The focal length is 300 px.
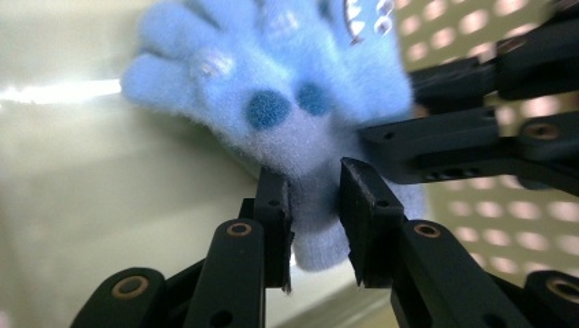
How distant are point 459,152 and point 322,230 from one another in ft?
0.15

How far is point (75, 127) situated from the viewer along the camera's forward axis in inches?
4.51

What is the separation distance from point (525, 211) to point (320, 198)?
108 millimetres

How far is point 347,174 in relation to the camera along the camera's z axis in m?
0.09

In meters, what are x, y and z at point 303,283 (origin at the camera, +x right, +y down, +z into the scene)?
(0.008, 0.060, 0.148)

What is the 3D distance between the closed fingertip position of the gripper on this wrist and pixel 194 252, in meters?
0.06

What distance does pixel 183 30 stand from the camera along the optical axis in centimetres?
8.6

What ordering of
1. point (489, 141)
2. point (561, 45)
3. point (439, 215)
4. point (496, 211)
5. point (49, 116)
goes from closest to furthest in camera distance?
point (489, 141) → point (561, 45) → point (49, 116) → point (496, 211) → point (439, 215)

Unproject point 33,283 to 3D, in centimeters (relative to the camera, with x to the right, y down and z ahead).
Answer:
(-9.2, 4.3, 10.6)

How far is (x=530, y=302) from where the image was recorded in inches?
2.14

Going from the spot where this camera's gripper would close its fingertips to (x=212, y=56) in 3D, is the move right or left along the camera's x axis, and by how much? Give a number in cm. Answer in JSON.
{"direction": "left", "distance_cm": 3.1}

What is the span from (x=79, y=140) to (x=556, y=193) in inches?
7.64

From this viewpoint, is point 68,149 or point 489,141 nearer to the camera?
point 489,141

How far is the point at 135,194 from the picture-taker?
12.2 cm

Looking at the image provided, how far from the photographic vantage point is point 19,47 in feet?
0.36

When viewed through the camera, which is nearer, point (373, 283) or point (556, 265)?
point (373, 283)

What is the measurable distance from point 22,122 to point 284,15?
0.338 feet

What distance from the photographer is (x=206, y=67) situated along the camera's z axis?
7.8 centimetres

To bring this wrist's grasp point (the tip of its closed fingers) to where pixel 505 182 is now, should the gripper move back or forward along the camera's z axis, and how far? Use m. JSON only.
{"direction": "forward", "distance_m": 0.025}

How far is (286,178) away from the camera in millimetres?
85

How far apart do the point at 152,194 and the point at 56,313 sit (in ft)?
0.18

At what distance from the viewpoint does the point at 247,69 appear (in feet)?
0.26

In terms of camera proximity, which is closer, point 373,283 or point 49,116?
point 373,283

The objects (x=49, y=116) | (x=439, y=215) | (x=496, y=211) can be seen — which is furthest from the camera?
(x=439, y=215)

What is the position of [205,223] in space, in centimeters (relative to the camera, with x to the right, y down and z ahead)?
(-3.7, 2.7, 13.3)

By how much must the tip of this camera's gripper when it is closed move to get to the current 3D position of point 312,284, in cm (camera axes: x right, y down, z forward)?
(0.1, 5.5, 3.7)

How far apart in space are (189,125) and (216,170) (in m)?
0.02
